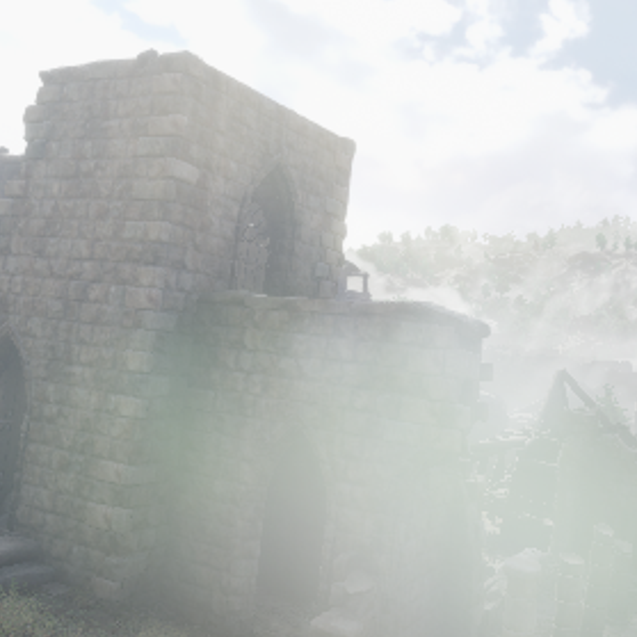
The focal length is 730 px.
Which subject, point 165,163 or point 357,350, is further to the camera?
point 165,163

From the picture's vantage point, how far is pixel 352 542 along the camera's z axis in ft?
42.2

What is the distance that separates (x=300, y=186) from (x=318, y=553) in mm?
8550

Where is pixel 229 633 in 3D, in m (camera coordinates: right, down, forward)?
(-1.49, 5.77, 14.17)

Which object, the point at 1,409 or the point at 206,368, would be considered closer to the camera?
the point at 206,368

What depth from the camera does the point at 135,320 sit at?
14.8 meters

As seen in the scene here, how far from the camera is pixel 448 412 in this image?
1193 cm

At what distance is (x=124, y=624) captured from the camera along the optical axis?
13.8 metres

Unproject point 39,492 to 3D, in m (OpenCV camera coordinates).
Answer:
(-5.30, 3.40, 15.85)

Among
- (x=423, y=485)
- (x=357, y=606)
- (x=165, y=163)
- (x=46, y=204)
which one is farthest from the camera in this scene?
(x=46, y=204)

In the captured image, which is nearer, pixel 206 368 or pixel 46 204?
pixel 206 368

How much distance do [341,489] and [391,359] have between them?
2468mm

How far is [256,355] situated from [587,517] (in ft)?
54.9

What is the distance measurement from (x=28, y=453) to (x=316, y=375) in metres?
6.45

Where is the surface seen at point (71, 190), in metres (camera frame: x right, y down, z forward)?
(-4.91, -2.67, 16.20)

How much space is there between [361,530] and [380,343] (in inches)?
127

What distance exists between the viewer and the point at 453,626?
1498cm

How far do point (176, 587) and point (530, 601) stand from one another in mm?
7151

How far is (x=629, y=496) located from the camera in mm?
24938

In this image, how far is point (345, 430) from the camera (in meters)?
13.1

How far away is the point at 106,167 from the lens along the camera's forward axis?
1567 cm

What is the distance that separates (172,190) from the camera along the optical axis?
1461 cm

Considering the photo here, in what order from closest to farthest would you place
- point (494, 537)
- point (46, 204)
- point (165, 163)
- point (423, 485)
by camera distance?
point (423, 485), point (165, 163), point (46, 204), point (494, 537)
